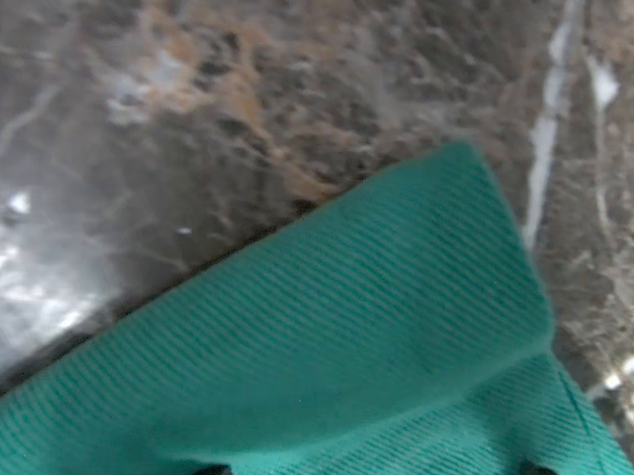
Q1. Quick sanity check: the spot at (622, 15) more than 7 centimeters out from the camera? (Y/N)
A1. Y

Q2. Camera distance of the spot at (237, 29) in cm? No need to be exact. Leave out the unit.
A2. 8

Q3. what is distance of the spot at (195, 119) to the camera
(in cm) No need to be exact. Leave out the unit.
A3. 8

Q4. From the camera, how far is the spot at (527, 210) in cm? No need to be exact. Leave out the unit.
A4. 10

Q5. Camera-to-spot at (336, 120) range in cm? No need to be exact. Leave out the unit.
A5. 9

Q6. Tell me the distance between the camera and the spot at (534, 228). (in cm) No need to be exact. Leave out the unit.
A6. 10

